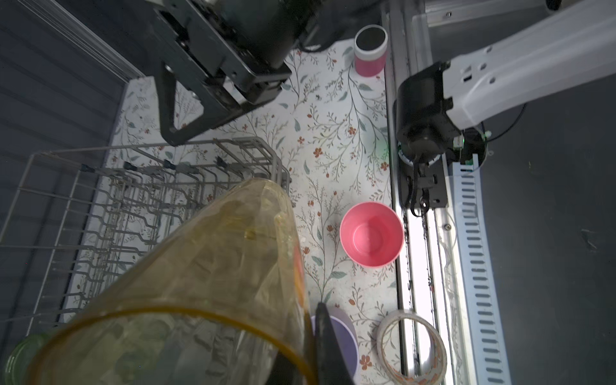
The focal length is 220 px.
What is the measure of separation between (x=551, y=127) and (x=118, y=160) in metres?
0.91

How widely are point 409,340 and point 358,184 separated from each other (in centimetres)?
24.1

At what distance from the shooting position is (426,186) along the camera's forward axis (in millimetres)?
357

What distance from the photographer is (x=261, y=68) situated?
5.90 inches

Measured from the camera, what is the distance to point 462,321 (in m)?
0.31

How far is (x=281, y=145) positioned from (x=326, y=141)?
0.10 metres

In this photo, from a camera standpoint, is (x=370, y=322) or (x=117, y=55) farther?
(x=117, y=55)

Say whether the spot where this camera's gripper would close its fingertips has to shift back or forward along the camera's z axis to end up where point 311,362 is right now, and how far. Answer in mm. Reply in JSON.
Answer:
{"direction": "back", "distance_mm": 29}

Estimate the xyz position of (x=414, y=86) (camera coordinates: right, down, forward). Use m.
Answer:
(0.134, -0.126, 0.274)

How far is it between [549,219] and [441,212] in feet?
0.46

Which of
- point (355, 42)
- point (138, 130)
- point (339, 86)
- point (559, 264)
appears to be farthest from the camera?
point (138, 130)

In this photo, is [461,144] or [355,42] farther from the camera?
[355,42]

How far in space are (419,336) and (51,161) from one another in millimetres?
828

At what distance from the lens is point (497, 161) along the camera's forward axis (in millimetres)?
354

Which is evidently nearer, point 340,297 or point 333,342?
point 333,342

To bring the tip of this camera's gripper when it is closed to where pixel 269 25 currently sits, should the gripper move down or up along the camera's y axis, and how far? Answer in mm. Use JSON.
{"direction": "up", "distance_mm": 155}

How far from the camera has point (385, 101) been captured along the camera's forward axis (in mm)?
427

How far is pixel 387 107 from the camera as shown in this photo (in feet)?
1.40

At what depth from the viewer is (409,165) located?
378mm

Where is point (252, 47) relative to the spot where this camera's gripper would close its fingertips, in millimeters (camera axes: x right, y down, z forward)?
(-39, -146, 57)

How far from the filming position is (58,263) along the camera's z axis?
0.51 m

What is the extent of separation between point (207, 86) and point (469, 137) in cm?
41.7

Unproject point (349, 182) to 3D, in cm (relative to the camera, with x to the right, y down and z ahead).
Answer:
(7.7, -1.8, 40.5)

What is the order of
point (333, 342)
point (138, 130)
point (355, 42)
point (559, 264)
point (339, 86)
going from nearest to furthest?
1. point (333, 342)
2. point (559, 264)
3. point (355, 42)
4. point (339, 86)
5. point (138, 130)

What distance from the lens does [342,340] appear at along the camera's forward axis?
275mm

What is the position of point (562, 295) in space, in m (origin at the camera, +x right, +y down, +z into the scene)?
(0.348, 0.131, 0.294)

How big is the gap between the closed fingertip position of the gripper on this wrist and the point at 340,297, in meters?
0.29
